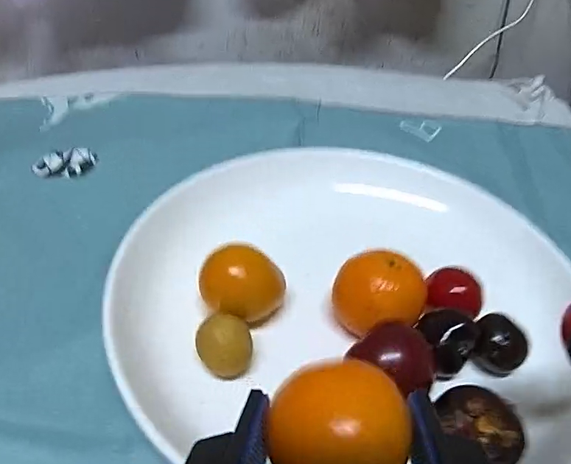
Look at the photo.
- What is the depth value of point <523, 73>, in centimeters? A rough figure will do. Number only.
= 104
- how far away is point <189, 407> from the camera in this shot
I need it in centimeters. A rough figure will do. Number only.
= 18
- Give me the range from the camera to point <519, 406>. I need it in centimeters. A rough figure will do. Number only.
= 19
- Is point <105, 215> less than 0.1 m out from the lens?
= nope
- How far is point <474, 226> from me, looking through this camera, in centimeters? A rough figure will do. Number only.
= 28
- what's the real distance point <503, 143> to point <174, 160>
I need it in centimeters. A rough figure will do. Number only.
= 31
